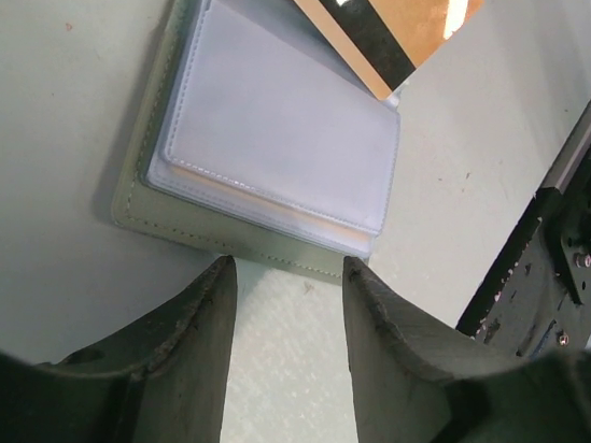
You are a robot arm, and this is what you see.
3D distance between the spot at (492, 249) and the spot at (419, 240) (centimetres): 7
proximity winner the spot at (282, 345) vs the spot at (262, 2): spot at (262, 2)
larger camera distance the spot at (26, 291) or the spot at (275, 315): spot at (275, 315)
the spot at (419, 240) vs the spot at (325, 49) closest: spot at (325, 49)
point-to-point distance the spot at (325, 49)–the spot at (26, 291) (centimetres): 12
